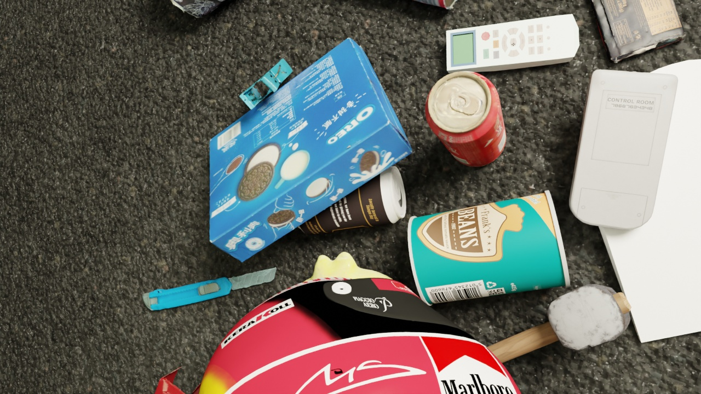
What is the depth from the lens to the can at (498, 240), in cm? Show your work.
Edge pixels: (410, 264), (561, 235)
Real size across the line of sight ≈ 16.3 cm
Size in pixels = √((561 − 410)² + (264 − 235)²) = 154 px
Focal length ≈ 500 px
Distance from the camera = focal length × real size ÷ size in pixels = 500 × 16.3 ÷ 154 = 52.9 cm
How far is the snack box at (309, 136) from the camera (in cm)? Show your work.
Edge pixels: (209, 236), (395, 113)
Real size across the line of sight ≈ 26.5 cm
Size in pixels = √((395 − 209)² + (236 − 113)²) = 223 px
Distance from the camera = focal length × real size ÷ size in pixels = 500 × 26.5 ÷ 223 = 59.4 cm
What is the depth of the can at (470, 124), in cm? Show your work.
Edge pixels: (468, 71), (468, 166)
Real size across the line of sight ≈ 9.7 cm
Size in pixels = 166 − 71 = 95 px
Distance from the camera = focal length × real size ÷ size in pixels = 500 × 9.7 ÷ 95 = 51.1 cm
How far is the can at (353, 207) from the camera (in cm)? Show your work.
Edge pixels: (302, 231), (399, 170)
Real size across the line of sight ≈ 13.8 cm
Size in pixels = √((399 − 302)² + (231 − 170)²) = 115 px
Distance from the camera = focal length × real size ÷ size in pixels = 500 × 13.8 ÷ 115 = 60.0 cm
